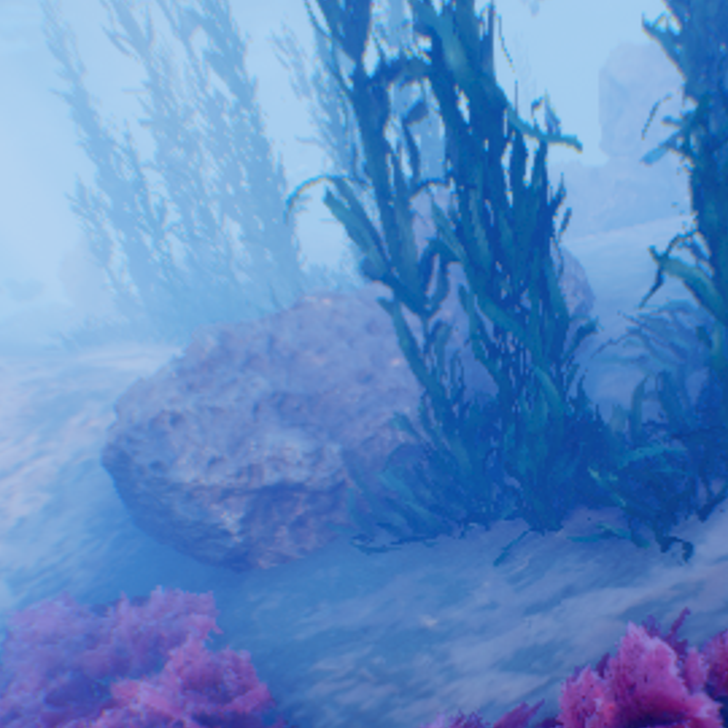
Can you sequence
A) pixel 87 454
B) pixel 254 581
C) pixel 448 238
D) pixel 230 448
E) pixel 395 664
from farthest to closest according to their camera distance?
pixel 87 454
pixel 230 448
pixel 254 581
pixel 448 238
pixel 395 664

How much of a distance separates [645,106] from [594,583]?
20.9 metres

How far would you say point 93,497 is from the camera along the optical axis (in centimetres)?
1273

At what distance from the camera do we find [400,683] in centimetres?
607

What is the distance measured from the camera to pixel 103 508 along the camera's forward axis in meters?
12.5

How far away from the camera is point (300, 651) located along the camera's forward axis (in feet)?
23.6

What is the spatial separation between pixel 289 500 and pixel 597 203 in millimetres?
17001

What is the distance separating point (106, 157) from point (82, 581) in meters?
16.1

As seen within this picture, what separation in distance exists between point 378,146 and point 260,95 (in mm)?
77835

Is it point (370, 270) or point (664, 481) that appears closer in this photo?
point (664, 481)

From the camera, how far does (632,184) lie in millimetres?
23790

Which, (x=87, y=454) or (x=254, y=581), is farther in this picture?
(x=87, y=454)

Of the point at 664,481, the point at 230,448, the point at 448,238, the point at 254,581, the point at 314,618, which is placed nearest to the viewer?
the point at 664,481

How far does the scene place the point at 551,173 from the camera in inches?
1012

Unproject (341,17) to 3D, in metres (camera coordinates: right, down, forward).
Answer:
(-0.08, -2.69, 7.93)

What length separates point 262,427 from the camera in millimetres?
10098

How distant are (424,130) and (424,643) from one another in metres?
11.5

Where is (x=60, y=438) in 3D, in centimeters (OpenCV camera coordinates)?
(-454, 131, 1452)

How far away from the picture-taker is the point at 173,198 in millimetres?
23496

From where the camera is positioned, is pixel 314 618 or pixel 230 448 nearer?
pixel 314 618

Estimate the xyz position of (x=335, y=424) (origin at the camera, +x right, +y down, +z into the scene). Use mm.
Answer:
(-285, 778, 10490)

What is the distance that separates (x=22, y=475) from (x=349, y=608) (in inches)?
301

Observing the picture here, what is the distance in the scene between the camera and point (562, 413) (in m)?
7.22
